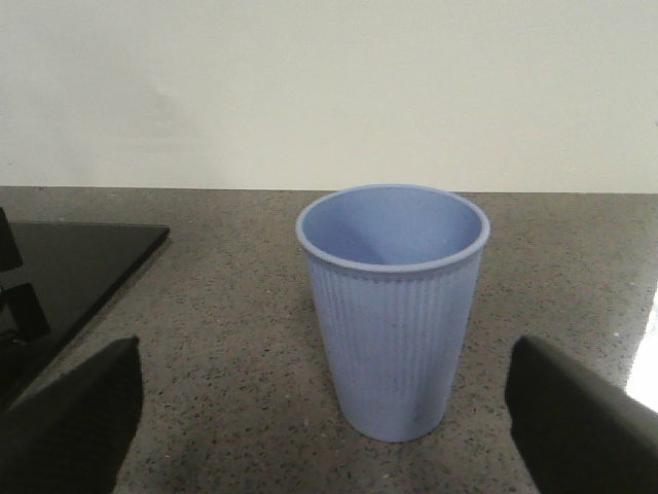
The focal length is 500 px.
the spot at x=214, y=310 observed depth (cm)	35.3
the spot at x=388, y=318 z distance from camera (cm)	19.7
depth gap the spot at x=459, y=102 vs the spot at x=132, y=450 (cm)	21.7
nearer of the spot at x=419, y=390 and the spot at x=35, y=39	spot at x=419, y=390
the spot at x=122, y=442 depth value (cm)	9.0
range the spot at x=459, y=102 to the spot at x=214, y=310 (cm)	29.0
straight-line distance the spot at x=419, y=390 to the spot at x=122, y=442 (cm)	15.7
